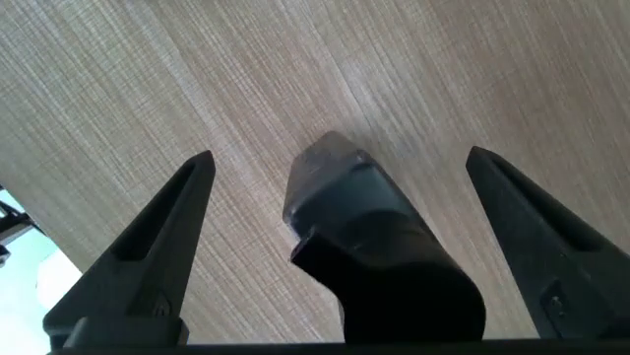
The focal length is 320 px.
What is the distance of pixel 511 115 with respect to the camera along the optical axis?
187 mm

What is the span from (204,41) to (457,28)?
0.138 meters

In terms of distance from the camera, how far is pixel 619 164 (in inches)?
7.72

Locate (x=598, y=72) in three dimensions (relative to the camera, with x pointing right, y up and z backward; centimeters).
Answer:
(16.6, 6.0, -18.5)

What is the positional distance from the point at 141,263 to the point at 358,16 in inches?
6.25

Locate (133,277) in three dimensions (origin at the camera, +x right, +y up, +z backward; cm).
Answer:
(-4.0, -2.3, -7.1)

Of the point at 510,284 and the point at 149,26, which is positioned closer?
the point at 149,26

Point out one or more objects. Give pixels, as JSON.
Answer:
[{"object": "small dark bottle", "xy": [379, 246]}]

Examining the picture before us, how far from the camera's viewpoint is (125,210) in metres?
0.185

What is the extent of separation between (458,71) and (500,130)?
4.4cm

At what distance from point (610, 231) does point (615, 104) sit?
0.081 metres

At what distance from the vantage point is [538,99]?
18.6cm

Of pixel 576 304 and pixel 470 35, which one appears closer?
pixel 576 304

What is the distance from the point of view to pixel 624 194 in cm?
20.0

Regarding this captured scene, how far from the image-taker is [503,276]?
0.207m

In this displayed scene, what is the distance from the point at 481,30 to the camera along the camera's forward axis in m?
0.178

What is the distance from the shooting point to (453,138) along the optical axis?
0.187 metres
